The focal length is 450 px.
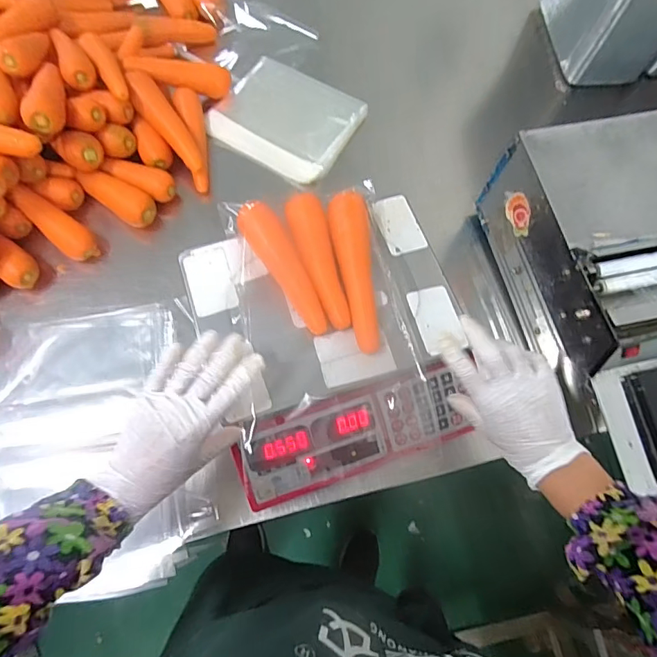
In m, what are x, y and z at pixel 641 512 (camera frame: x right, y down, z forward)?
(0.248, 0.146, 0.369)

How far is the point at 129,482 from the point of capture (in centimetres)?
38.7

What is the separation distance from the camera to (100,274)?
25.86 inches

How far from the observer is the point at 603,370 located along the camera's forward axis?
1.721 ft

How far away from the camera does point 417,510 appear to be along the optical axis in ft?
4.332

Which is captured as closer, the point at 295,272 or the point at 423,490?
the point at 295,272

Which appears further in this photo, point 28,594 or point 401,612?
point 401,612

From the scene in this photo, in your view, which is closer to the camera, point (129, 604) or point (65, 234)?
point (65, 234)

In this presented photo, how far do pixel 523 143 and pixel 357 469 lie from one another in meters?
0.436

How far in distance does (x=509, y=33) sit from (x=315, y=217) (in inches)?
34.50

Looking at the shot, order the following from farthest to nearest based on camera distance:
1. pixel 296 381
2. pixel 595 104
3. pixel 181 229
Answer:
pixel 595 104 → pixel 181 229 → pixel 296 381

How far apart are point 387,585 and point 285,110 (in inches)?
46.32

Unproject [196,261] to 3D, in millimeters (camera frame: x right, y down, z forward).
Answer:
(-157, -79, 535)

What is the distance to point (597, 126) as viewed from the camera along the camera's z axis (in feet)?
1.828

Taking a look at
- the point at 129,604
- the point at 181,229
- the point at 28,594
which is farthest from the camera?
the point at 129,604

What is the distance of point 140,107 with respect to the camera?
0.673m

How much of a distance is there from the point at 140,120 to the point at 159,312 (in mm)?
309

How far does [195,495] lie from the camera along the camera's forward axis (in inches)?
21.61

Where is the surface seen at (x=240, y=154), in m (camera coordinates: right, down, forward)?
(-0.142, -0.279, 0.722)

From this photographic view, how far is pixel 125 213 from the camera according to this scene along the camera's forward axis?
65.2 cm

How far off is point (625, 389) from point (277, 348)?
401 mm

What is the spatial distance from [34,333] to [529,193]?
0.670 metres

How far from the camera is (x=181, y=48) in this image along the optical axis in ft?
2.709
